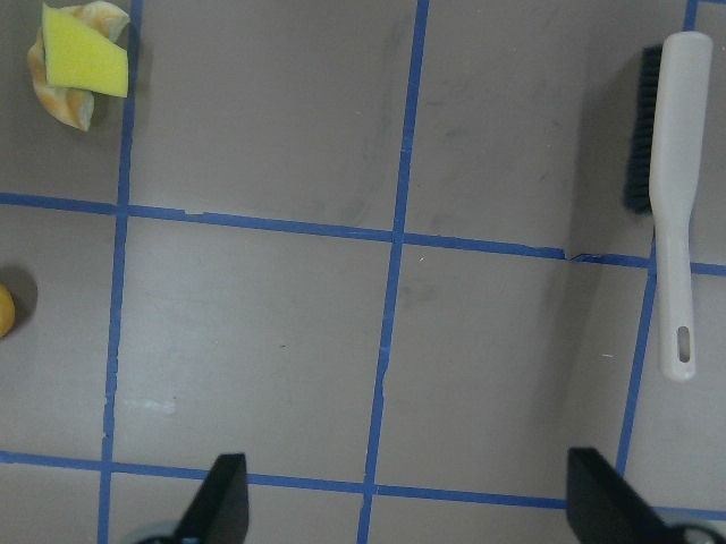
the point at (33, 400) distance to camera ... 478 millimeters
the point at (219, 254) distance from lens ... 470 millimeters
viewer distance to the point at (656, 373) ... 495 millimeters
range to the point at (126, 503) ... 491 millimeters
